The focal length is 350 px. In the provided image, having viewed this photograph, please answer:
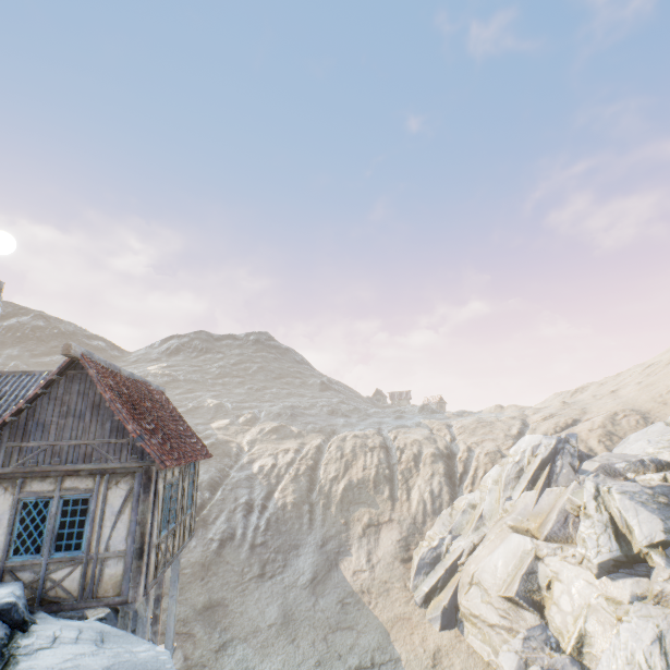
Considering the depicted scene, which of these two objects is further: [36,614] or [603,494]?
[603,494]

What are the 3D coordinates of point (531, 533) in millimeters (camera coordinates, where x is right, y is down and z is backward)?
(13119, 13319, -23275)

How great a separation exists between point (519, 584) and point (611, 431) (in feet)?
84.6

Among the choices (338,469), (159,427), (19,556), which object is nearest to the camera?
(19,556)

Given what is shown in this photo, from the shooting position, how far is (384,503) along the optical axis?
118ft

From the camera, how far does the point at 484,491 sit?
3182 centimetres

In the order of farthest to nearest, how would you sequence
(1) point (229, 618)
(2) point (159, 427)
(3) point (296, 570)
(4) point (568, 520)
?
1. (3) point (296, 570)
2. (1) point (229, 618)
3. (4) point (568, 520)
4. (2) point (159, 427)

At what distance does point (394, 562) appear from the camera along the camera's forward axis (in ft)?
92.5

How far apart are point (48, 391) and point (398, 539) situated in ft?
99.3

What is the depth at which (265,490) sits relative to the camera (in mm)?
38215

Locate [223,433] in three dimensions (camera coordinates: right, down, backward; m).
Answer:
(-17.69, 15.76, -55.55)

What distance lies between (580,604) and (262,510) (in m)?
26.5

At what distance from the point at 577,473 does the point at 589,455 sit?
198 cm

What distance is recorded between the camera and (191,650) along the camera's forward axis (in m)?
20.9

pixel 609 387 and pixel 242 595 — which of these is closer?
pixel 242 595

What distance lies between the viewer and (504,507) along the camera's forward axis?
26869mm

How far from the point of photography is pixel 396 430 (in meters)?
54.6

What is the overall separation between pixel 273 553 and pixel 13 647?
89.2 feet

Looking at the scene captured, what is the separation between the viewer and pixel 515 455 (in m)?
30.3

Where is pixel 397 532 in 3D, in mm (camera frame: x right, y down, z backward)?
(5661, 18032, -31706)

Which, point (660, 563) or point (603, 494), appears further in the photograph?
point (603, 494)

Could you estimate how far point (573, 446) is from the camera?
26.3 m

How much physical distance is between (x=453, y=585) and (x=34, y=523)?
2558 cm
